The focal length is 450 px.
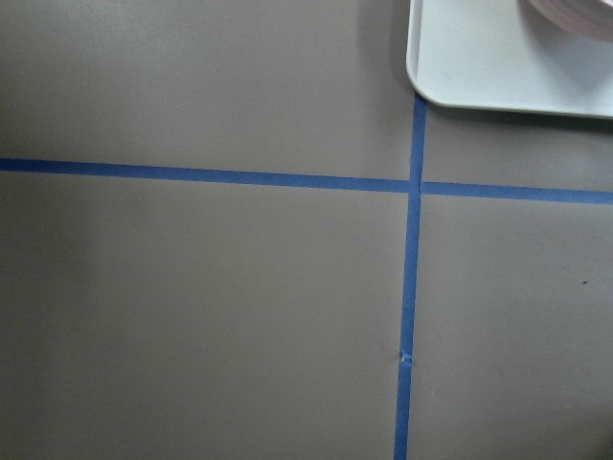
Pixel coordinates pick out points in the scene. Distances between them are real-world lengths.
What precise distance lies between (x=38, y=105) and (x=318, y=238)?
0.812ft

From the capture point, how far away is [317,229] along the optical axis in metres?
0.351

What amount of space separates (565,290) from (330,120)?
227 millimetres

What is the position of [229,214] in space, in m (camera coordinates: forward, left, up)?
(0.352, 0.061, 0.015)

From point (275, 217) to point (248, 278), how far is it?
5.3 cm

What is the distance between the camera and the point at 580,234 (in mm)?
348

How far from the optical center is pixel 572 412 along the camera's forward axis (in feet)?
1.138

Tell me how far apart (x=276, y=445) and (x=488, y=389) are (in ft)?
0.565

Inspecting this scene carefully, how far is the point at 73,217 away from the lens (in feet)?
1.161

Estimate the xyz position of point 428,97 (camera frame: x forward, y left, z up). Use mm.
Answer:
(339, -92, 103)

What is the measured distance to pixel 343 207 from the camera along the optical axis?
0.351m

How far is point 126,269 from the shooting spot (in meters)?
0.353

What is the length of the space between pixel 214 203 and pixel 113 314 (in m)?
0.119

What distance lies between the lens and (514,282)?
34.9 centimetres

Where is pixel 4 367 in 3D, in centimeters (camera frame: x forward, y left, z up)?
(35.3, 24.1, -10.8)

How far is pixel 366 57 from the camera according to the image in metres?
0.351

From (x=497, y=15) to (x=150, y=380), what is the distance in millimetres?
395

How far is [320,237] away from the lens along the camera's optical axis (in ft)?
1.152
